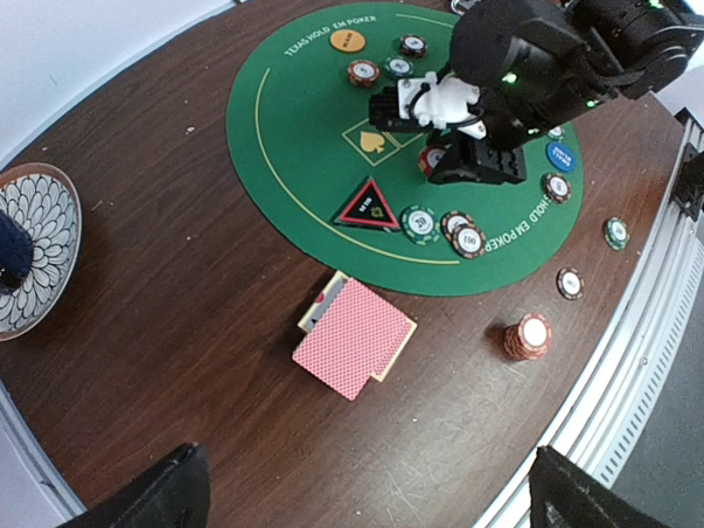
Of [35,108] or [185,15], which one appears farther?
[185,15]

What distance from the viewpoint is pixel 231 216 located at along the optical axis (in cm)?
39.4

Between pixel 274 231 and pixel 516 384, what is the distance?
11.69 inches

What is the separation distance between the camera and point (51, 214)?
35.8cm

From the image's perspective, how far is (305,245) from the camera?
0.391m

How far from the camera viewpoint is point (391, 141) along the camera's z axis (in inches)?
17.57

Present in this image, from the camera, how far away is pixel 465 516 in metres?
0.321

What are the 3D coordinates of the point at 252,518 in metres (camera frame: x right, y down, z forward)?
(-0.093, 0.232, 0.302)

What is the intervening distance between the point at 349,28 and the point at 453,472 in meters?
0.585

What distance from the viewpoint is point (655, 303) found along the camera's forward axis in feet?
1.396

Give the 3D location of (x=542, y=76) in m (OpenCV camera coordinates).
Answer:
(0.119, -0.118, 0.208)

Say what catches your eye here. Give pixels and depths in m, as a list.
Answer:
- yellow disc [347,40]: 0.496 m

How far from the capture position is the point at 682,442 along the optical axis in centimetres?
36.2

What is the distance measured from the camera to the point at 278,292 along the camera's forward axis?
0.375 metres

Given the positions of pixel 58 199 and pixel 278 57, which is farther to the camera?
pixel 278 57

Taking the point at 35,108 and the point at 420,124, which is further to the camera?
the point at 35,108

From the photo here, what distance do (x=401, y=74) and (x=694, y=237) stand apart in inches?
21.32

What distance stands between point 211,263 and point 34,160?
12.17 inches
